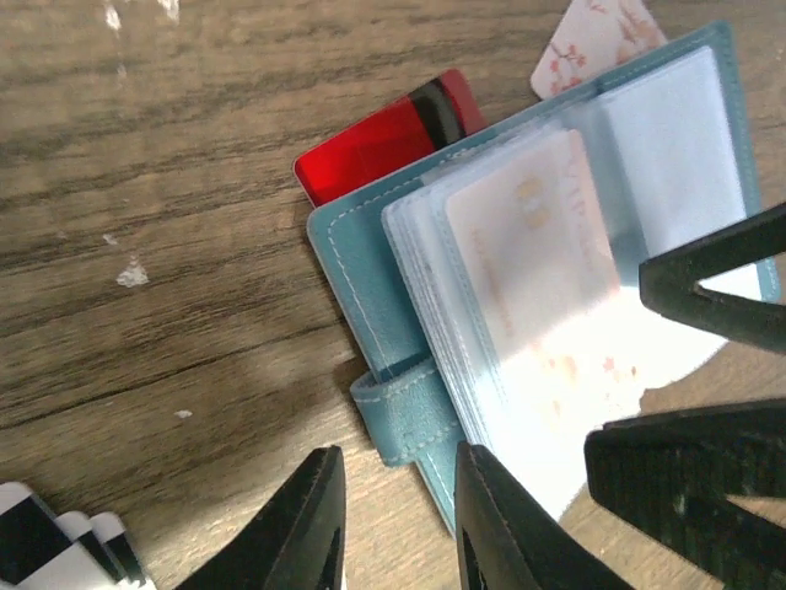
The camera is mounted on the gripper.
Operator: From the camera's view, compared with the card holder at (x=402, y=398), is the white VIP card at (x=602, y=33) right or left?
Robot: right
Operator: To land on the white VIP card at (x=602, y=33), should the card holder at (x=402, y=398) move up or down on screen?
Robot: up
